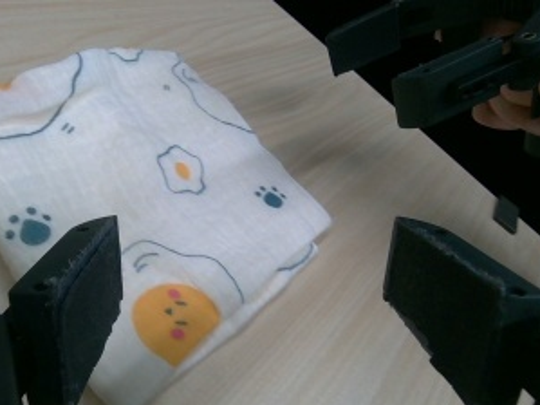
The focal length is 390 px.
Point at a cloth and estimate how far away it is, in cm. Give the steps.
Location: (107, 138)
Edge pixels: (44, 65), (232, 333)
Size in the image = √((232 − 44)² + (333 − 65)²) = 327 px
True size ≈ 14.4 cm
Depth = focal length × true size / size in the image = 390 × 14.4 / 327 = 17.2 cm
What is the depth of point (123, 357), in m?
0.13
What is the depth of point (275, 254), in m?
0.19
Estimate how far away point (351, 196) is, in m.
0.27
